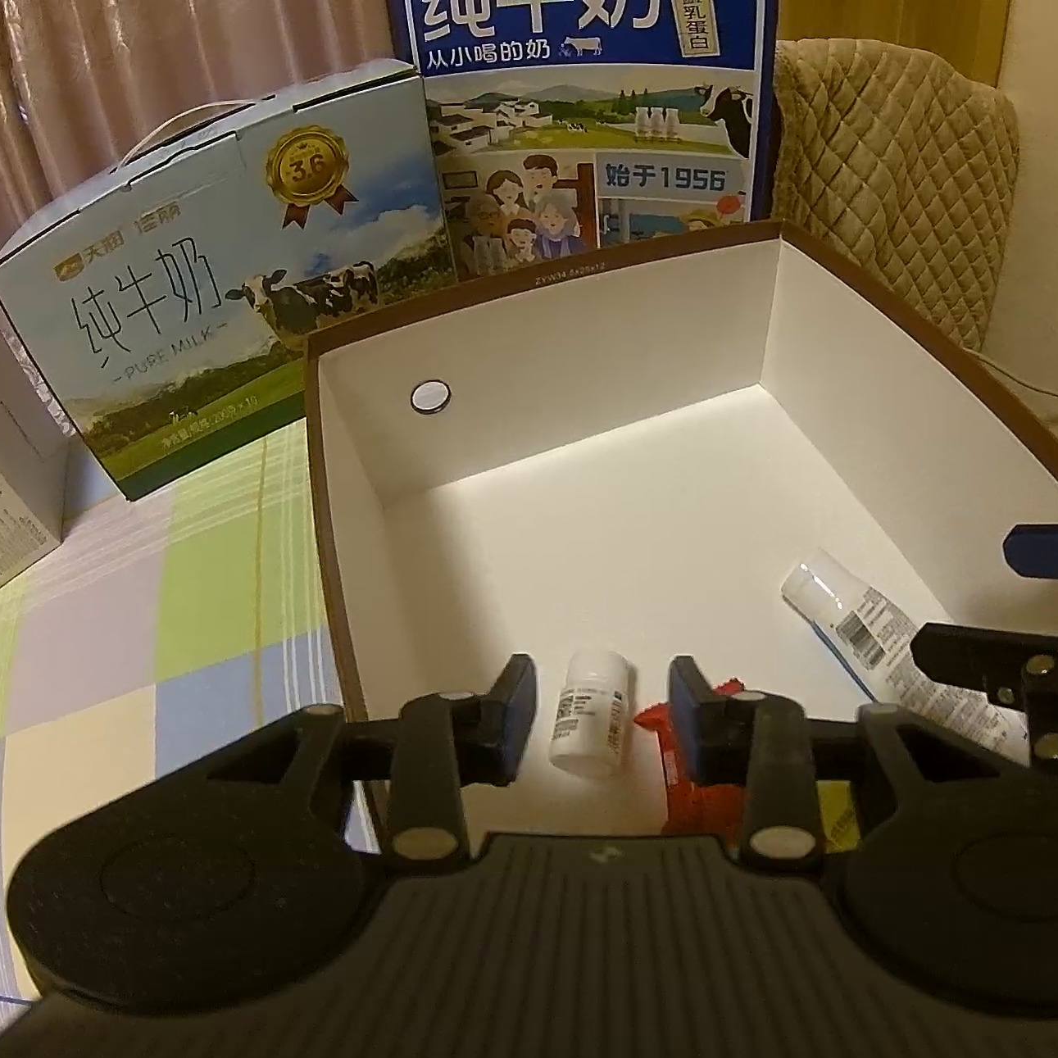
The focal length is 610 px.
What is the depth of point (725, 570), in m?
0.292
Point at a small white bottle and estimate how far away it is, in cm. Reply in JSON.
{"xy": [591, 726], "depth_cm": 22.1}
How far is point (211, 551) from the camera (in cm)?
30.7
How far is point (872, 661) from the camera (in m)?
0.242
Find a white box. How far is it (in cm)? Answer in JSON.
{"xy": [664, 420], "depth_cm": 35.5}
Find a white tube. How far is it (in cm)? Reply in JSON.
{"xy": [865, 630], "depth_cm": 24.6}
